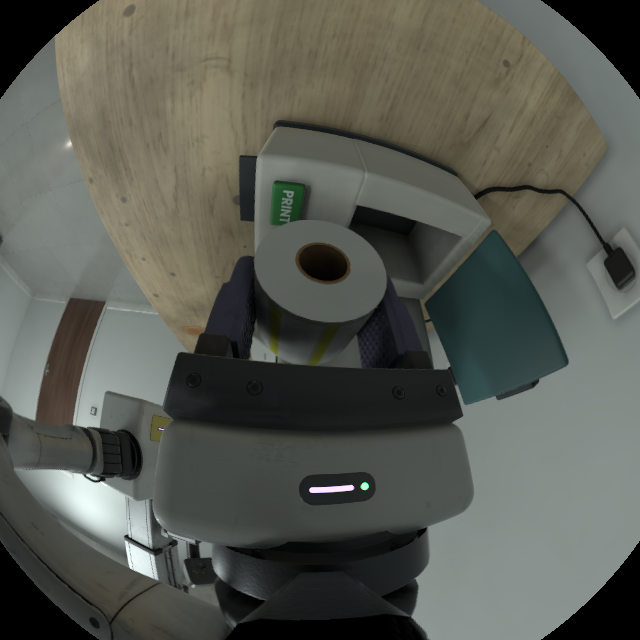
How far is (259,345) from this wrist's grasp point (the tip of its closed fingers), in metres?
0.347

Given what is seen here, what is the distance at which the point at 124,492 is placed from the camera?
1.024ft

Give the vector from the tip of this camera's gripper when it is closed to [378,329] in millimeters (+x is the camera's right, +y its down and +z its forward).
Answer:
(32, 21, -23)

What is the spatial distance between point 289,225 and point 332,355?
71mm

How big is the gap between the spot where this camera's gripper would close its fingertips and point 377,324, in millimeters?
42

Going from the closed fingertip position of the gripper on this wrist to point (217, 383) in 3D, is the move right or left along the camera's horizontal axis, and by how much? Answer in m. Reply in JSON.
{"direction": "left", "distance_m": 0.024}

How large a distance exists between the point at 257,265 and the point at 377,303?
0.052m

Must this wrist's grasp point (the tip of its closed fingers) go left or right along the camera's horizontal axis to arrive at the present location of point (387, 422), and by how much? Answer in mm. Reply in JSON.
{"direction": "right", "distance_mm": 24}

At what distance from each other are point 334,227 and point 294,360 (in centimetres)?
7.4

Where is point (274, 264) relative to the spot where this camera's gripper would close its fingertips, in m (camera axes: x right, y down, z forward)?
(-0.014, -0.006, -0.036)

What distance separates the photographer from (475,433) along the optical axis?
0.335m

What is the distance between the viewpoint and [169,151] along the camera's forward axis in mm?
160

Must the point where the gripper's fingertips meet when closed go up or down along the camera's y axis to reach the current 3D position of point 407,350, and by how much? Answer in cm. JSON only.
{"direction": "down", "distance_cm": 2.9}

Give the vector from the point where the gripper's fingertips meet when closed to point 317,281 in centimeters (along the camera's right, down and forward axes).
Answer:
(0.3, 0.1, -3.6)

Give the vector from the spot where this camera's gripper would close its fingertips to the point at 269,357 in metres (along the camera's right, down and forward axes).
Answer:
(-0.100, 0.094, 0.344)

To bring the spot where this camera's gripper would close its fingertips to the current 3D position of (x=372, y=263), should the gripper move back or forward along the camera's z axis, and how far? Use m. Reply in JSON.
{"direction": "back", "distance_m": 0.024}

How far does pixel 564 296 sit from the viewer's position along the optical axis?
0.645ft

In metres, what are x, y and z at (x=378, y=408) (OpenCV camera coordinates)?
(0.017, 0.026, 0.063)

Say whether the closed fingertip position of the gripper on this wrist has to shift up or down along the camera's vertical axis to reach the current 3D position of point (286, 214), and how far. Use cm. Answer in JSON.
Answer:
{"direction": "up", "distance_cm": 5.2}

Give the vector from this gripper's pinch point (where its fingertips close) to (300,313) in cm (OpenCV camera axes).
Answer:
(-0.3, 1.4, -4.4)
